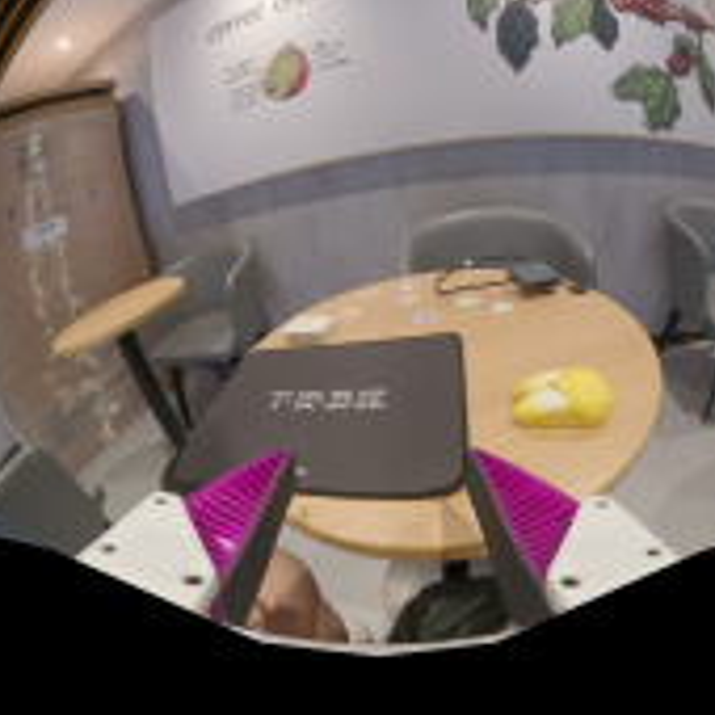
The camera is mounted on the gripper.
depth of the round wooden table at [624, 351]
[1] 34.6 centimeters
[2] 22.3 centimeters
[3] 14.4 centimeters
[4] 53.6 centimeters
[1]

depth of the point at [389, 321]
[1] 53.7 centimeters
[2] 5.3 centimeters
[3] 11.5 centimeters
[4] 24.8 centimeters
[1]

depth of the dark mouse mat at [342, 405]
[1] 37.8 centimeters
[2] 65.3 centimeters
[1]

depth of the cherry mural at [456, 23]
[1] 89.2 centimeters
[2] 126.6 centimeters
[1]

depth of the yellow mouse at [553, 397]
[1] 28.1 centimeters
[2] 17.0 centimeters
[1]

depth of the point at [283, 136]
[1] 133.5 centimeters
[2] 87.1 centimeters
[1]

